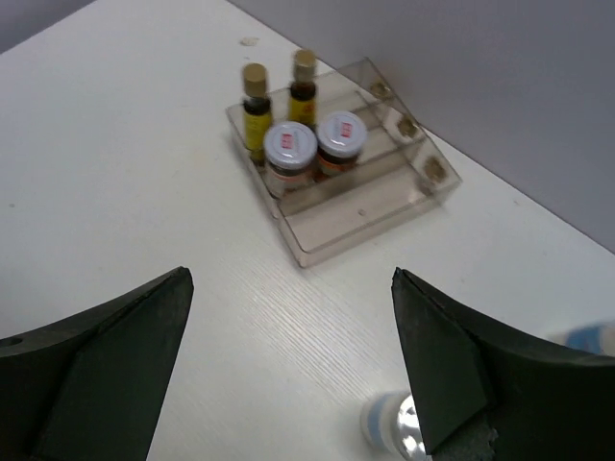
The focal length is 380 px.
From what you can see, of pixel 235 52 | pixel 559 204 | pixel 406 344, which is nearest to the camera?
pixel 406 344

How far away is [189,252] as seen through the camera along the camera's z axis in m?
0.488

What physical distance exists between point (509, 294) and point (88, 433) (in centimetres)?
51.6

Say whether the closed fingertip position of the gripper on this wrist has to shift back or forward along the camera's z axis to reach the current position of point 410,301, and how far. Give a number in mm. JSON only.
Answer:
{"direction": "back", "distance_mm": 22}

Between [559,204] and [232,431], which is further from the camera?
[559,204]

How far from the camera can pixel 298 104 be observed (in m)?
0.476

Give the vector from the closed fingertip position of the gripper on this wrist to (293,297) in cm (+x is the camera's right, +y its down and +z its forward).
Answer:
(-1.2, 6.0, 32.3)

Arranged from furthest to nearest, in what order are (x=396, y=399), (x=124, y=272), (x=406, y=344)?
(x=124, y=272), (x=396, y=399), (x=406, y=344)

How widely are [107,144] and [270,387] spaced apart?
41.5 centimetres

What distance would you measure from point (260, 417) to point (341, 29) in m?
0.547

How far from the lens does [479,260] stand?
507 mm

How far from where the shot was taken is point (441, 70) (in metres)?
0.506

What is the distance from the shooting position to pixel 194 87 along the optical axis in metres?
0.601

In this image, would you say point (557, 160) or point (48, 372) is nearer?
point (48, 372)

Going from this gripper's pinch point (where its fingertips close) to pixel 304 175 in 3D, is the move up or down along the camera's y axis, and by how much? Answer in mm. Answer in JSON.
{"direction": "up", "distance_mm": 92}

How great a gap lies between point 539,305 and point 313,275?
297mm

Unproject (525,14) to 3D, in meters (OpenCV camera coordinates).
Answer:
(0.232, -0.236, 0.397)

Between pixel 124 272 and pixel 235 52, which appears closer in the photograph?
pixel 124 272

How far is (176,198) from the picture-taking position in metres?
0.519

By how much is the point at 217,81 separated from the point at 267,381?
467 mm

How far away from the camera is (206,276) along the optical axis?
1.564ft

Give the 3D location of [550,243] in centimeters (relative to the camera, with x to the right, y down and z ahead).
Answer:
(34.1, 1.0, 52.4)

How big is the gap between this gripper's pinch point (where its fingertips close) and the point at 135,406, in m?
0.069

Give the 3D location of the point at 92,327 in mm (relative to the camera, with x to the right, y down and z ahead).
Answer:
(-50, 21, 87)

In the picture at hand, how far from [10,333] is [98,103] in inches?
13.84

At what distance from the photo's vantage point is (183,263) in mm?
481

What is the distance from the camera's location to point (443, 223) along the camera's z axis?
1.729 ft
